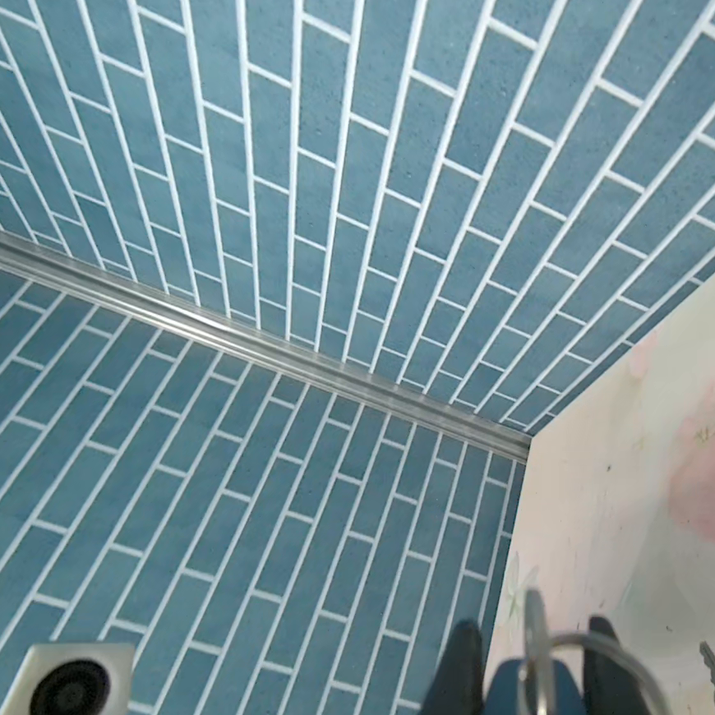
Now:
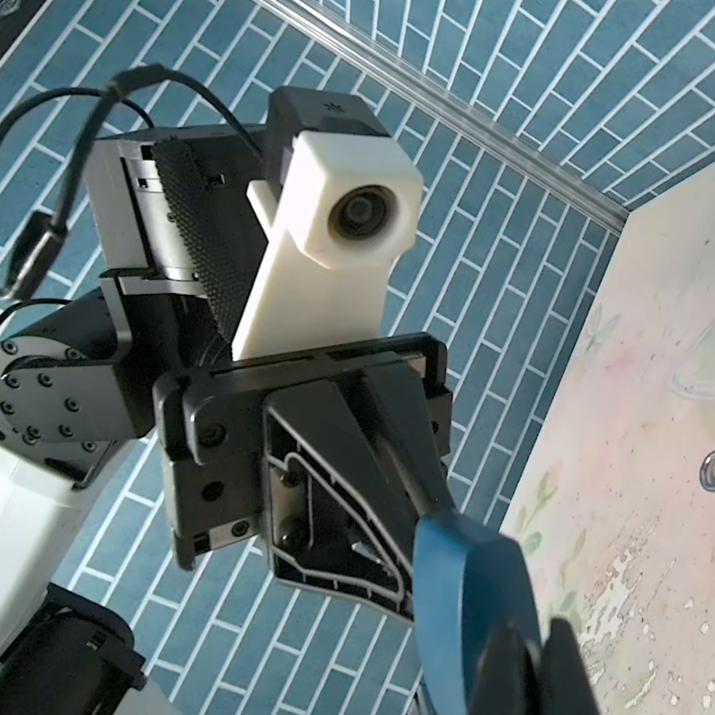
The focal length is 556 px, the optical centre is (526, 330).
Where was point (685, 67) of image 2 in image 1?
[544, 295]
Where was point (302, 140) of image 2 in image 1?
moved
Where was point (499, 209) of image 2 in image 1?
[388, 465]
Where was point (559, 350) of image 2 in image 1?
[481, 618]
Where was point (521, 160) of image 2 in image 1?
[406, 407]
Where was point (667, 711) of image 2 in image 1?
out of view
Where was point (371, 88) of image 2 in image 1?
[230, 365]
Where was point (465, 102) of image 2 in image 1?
[336, 360]
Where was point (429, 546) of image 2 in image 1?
moved
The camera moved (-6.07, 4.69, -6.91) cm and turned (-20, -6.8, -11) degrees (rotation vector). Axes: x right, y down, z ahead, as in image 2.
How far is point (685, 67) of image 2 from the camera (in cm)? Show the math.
In image 1: (544, 295)
Lens distortion: small, but non-square pixels can throw off triangulation
Estimated depth: about 60.1 cm
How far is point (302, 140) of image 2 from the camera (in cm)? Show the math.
In image 1: it moved, so can't triangulate
Estimated depth: about 13.9 cm
